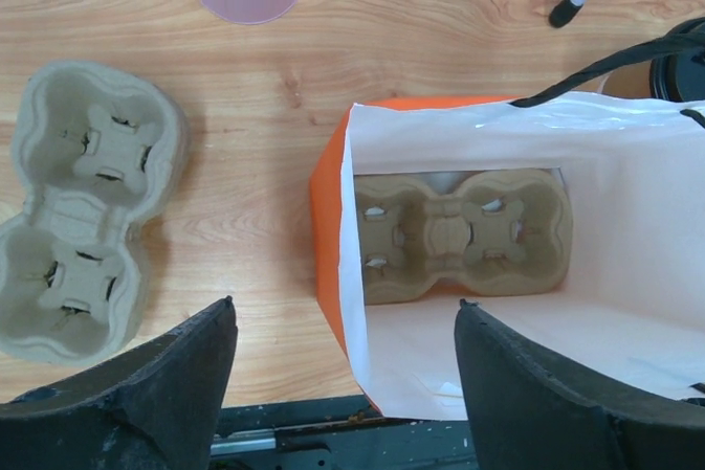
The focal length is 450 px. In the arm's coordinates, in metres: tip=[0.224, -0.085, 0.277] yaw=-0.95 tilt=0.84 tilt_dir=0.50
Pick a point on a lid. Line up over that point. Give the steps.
Lid: pixel (695, 75)
Spot straight below the gripper: (305, 257)
Error right in the image ≈ 0.293 m
Error up in the image ≈ 0.150 m
Image right, in the arm's axes = (cos(yaw), sin(yaw)) = (cos(-0.95), sin(-0.95)) = (0.582, -0.813)
Image up, in the arm's axes = (-sin(yaw), cos(yaw)) = (0.813, 0.582)
Move = error right × image right + error up × image up = 0.293 × (0.582, -0.813) + 0.150 × (0.813, 0.582) = (0.292, -0.151) m
Goal = tip + move = (0.224, -0.085) + (0.292, -0.151) = (0.516, -0.236) m
Length of the move = √(0.292² + (-0.151)²) = 0.329 m
Already lined up (within 0.02 m)? 0.329 ≥ 0.02, so no
